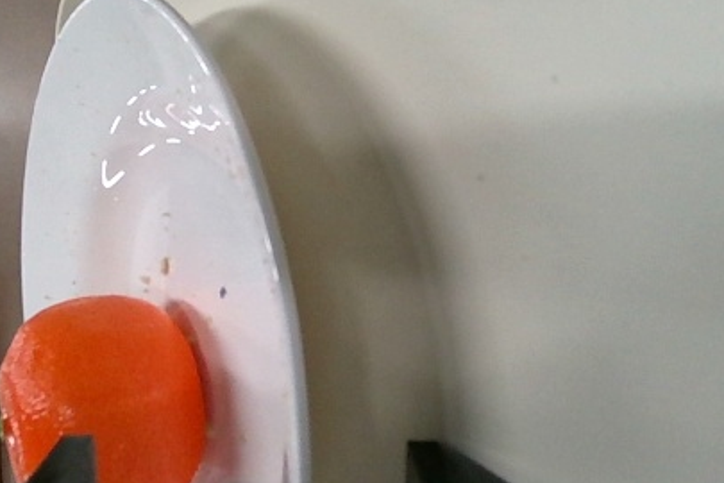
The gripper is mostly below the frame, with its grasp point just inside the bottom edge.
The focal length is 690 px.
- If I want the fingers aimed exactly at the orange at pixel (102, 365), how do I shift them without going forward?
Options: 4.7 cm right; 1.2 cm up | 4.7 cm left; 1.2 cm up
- 4.7 cm left; 1.2 cm up
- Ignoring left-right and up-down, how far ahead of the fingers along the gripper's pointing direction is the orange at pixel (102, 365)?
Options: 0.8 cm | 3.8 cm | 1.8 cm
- 3.8 cm
